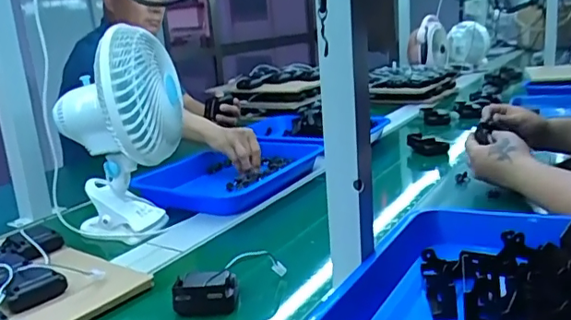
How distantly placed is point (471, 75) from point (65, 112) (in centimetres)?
179.6

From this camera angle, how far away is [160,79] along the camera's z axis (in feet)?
2.659

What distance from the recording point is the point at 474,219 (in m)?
0.716

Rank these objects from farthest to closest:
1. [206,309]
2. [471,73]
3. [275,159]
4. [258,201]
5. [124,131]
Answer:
[471,73], [275,159], [258,201], [124,131], [206,309]

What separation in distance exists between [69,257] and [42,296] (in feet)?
0.502

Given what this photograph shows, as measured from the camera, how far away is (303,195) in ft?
3.135

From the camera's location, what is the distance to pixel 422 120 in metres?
1.623

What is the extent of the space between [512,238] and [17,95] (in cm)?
81.8

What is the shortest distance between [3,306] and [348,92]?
1.541ft

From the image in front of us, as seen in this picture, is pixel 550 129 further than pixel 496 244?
Yes

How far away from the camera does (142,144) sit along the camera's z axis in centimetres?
77.9

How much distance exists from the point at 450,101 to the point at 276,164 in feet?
2.969

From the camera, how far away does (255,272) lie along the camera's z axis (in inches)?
26.41

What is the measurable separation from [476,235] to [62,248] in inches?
23.98

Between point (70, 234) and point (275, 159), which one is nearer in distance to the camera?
point (70, 234)

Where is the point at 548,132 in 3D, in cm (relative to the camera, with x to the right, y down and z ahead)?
(47.8, -5.0, 96.7)

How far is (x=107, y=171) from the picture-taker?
875mm

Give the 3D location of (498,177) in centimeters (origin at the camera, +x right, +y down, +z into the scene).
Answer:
(35.5, 2.9, 88.7)

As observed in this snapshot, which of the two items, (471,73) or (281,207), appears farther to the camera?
(471,73)

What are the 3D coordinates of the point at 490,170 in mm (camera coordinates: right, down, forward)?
(339, 17, 880)

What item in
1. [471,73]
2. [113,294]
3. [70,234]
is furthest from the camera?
[471,73]

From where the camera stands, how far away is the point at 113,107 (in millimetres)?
742

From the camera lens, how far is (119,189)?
88.0 centimetres
